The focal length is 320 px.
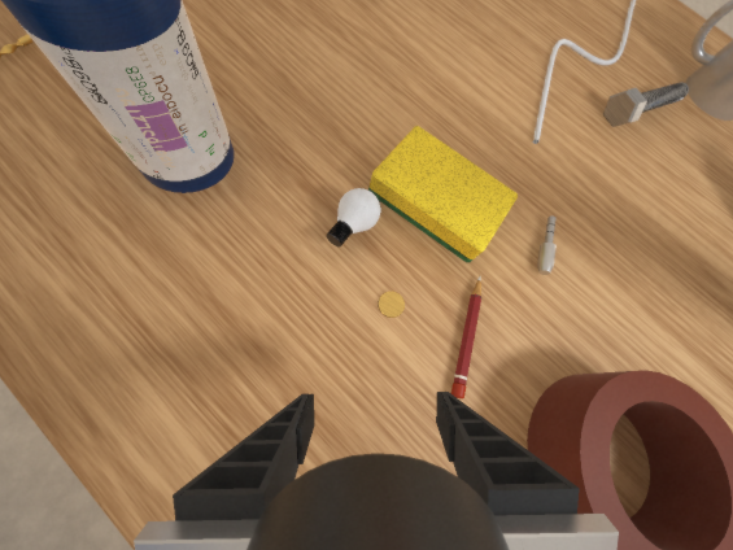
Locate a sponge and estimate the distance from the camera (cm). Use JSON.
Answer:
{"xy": [443, 193], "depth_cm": 24.4}

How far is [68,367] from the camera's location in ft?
0.642

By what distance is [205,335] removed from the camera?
21.2cm

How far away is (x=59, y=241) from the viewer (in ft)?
0.717

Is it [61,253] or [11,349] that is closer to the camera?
[11,349]

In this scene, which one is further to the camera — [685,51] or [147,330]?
[685,51]

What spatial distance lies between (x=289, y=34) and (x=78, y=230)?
0.253 metres

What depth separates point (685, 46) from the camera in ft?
1.344

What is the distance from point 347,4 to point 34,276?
1.207ft

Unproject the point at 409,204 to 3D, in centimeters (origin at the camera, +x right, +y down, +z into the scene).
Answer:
(3.3, -5.4, 24.2)

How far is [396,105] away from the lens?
30.1 centimetres

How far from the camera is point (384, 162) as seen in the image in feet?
0.805

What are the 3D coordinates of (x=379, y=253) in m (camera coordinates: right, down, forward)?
(0.011, -0.017, 0.248)

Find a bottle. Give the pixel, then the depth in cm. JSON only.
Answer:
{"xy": [125, 60], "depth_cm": 14.9}

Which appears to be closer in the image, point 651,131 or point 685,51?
point 651,131

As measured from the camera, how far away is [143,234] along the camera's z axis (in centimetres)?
22.8

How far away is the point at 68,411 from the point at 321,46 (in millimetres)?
349

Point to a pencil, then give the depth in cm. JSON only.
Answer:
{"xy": [467, 343], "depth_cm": 22.6}

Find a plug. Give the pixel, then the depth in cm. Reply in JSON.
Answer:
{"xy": [548, 249], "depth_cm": 25.8}

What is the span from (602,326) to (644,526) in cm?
13.1

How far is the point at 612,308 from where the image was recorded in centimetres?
26.2

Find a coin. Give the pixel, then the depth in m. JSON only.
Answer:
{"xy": [391, 304], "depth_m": 0.234}

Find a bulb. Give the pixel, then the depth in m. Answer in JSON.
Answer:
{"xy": [354, 215], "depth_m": 0.226}
